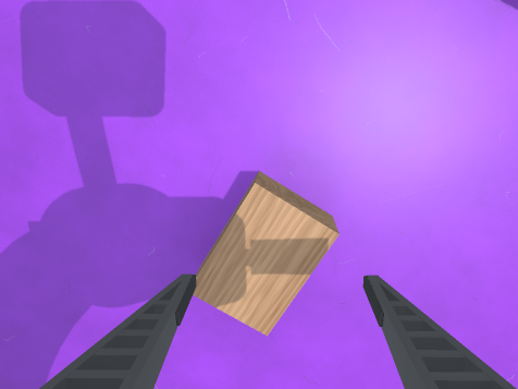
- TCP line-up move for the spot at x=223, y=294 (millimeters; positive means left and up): (32, -35)
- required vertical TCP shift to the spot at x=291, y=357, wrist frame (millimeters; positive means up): -102
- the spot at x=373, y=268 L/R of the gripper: right
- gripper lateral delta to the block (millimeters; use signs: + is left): 8
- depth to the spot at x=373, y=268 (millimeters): 253
